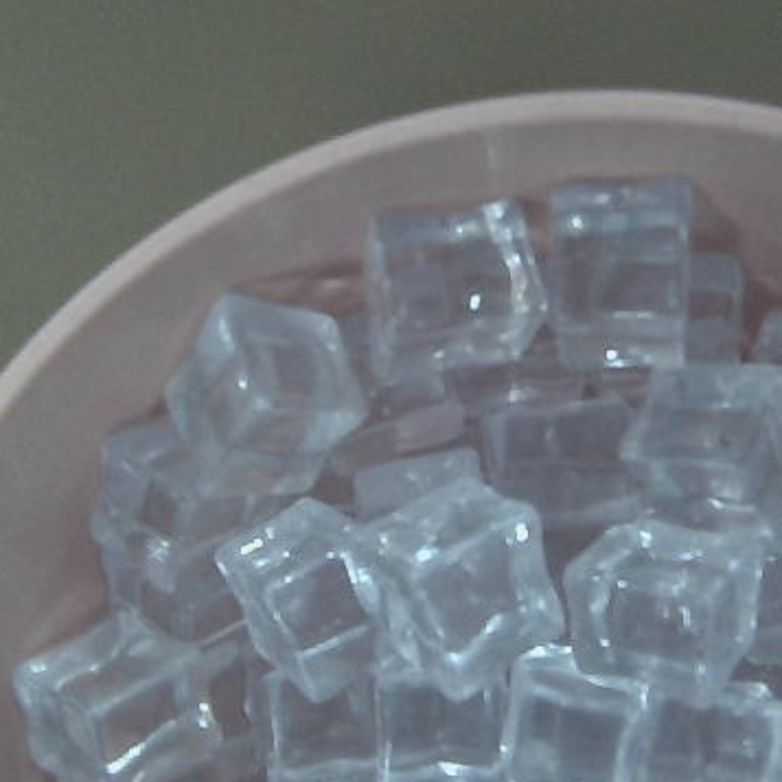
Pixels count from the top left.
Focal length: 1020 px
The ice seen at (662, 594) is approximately 30 mm in width.
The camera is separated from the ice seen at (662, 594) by 156 mm.
